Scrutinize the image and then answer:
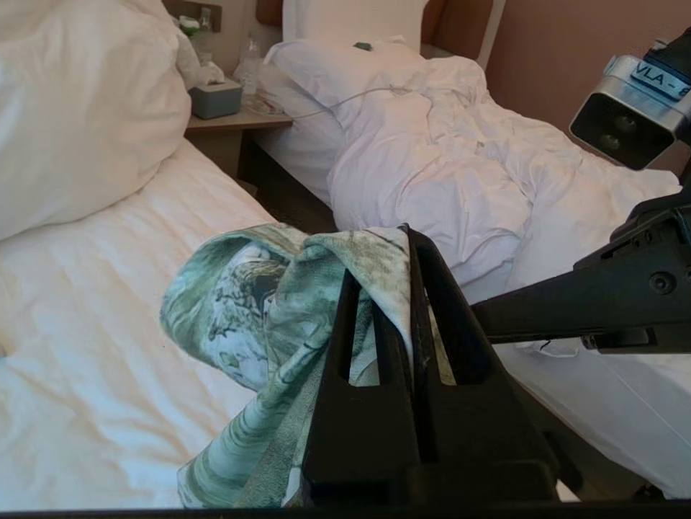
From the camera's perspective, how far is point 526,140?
134.8cm

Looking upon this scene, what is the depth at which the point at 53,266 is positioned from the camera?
27.06 inches

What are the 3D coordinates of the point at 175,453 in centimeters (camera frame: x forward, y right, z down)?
(50.6, -18.7, 21.4)

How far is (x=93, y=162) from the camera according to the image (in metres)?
0.762

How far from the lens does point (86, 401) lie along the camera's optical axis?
0.533m

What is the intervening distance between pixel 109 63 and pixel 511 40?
213.9 centimetres

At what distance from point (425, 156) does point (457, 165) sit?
0.089 metres

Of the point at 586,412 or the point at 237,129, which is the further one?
the point at 237,129

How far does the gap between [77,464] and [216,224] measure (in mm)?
481

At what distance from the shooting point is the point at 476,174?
1180 mm

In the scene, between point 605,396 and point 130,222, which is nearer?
point 130,222

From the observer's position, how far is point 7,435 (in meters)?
0.482

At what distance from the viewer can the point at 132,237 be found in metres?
0.781

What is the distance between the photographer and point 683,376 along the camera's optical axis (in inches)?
34.67

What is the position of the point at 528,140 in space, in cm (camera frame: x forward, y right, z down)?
(135.1, 53.6, -34.7)

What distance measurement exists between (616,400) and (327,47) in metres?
1.317

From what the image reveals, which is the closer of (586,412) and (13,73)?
(13,73)

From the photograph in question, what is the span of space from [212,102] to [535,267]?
3.409 ft

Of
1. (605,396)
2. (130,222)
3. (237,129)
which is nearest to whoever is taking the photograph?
(130,222)

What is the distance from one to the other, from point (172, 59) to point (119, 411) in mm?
718

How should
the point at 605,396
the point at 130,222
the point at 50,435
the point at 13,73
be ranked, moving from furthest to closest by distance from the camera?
the point at 605,396
the point at 130,222
the point at 13,73
the point at 50,435

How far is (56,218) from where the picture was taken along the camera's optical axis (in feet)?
2.420

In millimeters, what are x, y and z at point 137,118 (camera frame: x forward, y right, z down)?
(867, -389, -263)
